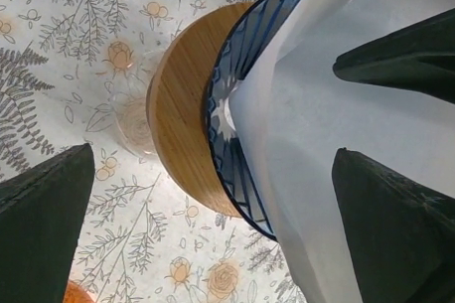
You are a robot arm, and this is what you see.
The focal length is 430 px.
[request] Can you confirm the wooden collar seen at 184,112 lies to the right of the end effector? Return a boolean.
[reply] false
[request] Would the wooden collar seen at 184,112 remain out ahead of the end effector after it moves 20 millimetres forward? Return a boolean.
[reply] true
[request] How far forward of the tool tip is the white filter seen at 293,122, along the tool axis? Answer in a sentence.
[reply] Along the tool axis, the white filter seen at 293,122 sits beyond the tool tip by 0.7 centimetres.
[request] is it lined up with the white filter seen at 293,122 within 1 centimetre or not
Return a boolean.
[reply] false
